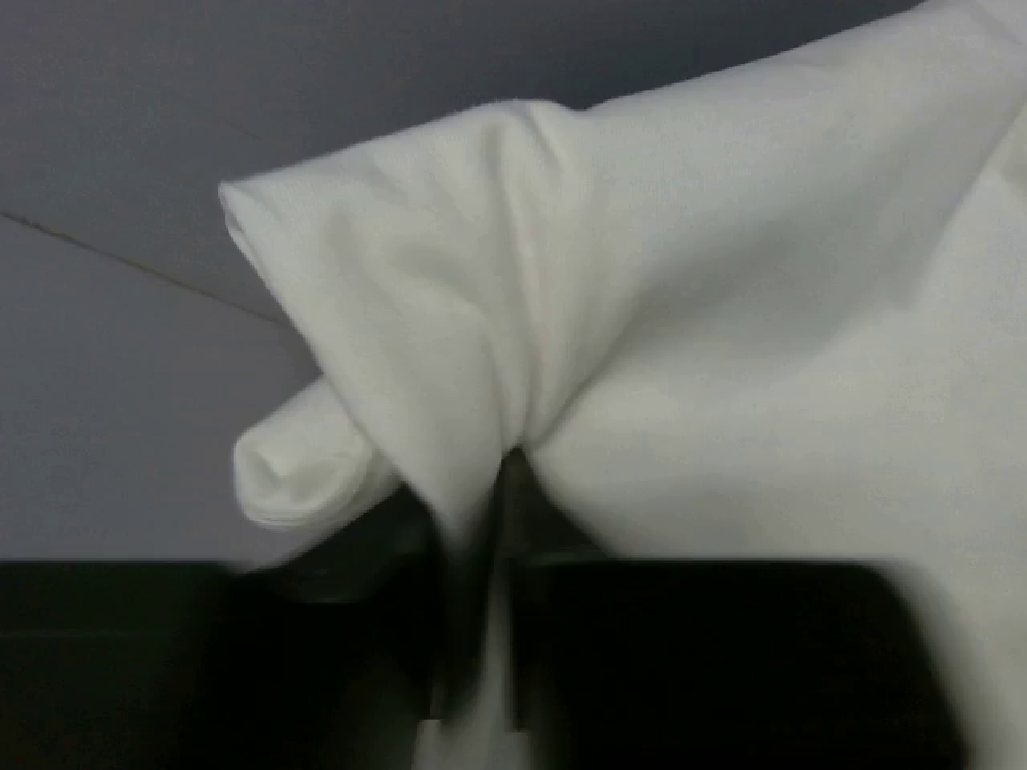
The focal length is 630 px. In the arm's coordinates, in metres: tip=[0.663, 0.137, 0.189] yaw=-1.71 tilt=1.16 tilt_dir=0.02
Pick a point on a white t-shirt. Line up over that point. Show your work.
White t-shirt: pixel (482, 337)
Where the gripper would land: (478, 461)
Gap right in the image ≈ 0.017 m
Gap up in the image ≈ 0.016 m
Image right, in the arm's axes = (cos(yaw), sin(yaw)) = (cos(-1.71), sin(-1.71)) = (-0.139, -0.990)
Image up, in the arm's axes = (-sin(yaw), cos(yaw)) = (0.990, -0.139)
Move = gap right × image right + gap up × image up = 0.017 × (-0.139, -0.990) + 0.016 × (0.990, -0.139) = (0.013, -0.019) m
Goal = tip + move = (0.663, 0.137) + (0.013, -0.019) = (0.676, 0.118) m
Distance to move = √(0.013² + (-0.019)²) = 0.023 m
Lined up before the move (within 0.02 m)? 0.023 ≥ 0.02, so no
